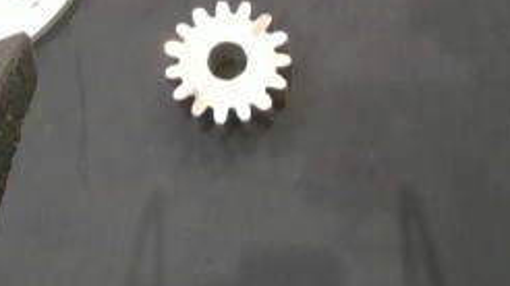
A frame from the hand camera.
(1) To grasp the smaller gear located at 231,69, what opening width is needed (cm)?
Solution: Approximately 4.8 centimetres.
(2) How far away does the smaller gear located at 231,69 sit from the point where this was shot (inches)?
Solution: It's about 11.0 inches away.
